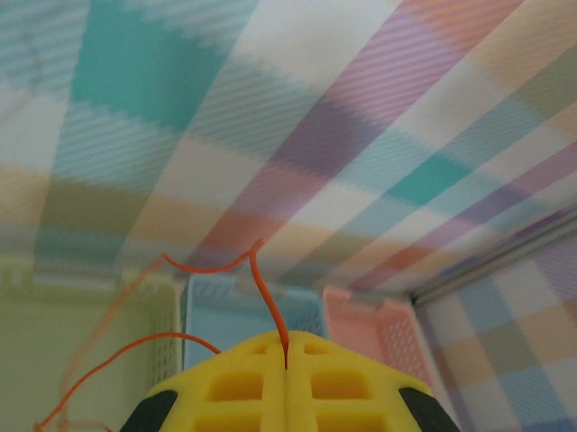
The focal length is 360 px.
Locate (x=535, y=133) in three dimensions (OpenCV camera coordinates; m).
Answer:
(0.297, -0.098, 0.411)

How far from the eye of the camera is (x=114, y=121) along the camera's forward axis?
277 mm

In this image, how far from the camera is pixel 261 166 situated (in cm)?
35.9

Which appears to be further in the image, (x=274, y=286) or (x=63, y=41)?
(x=274, y=286)

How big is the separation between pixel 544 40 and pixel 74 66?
372 mm

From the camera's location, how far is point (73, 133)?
27.8 cm

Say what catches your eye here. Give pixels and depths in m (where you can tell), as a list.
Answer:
- thin orange cable (270,301)
- pale green basket (90,360): 0.388 m
- checked back wall (297,117): 0.314 m
- light blue basket (236,308): 0.509 m
- salmon-pink basket (361,326): 0.663 m

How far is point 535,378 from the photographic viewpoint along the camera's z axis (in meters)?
0.658

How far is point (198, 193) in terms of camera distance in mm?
373

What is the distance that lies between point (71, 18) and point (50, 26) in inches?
0.57

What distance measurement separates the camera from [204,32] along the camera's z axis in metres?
0.234

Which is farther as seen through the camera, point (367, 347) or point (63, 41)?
point (367, 347)

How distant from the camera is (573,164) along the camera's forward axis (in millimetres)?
492

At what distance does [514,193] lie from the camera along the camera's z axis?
0.527m

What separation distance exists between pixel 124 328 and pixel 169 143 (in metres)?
0.249

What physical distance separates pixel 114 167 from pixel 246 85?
5.63 inches

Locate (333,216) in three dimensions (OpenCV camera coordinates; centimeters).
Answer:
(6.6, -0.1, 47.3)

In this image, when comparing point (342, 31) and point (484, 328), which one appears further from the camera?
point (484, 328)
